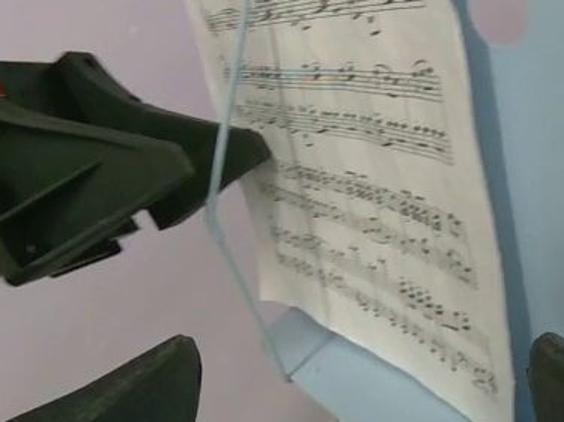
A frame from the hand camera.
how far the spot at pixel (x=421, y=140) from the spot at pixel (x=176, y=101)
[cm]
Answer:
around 67.9 cm
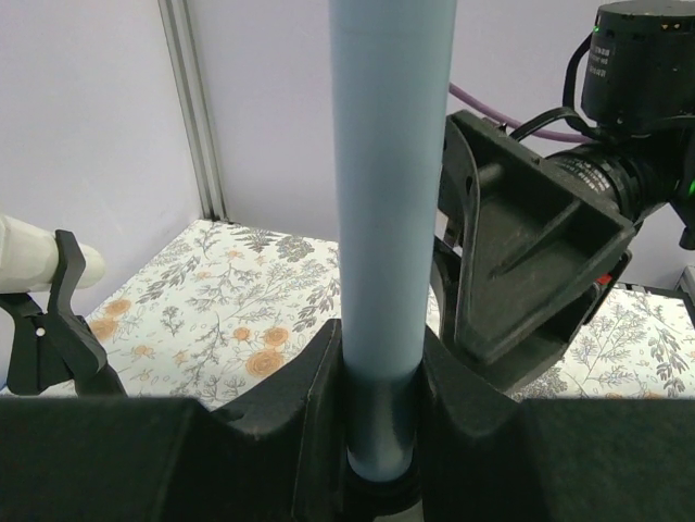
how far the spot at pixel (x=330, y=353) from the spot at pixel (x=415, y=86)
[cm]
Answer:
around 6.6 cm
